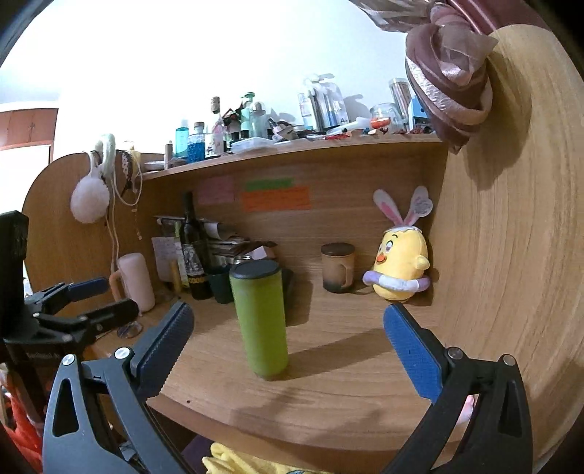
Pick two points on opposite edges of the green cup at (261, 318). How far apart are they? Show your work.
True span ~ 6.3 cm
Endpoints: (238, 323), (285, 314)
Span in the image = sqrt((285 - 238)**2 + (323 - 314)**2) = 48 px
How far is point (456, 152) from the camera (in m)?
0.199
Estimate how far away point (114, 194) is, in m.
0.439
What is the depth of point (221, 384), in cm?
29.0
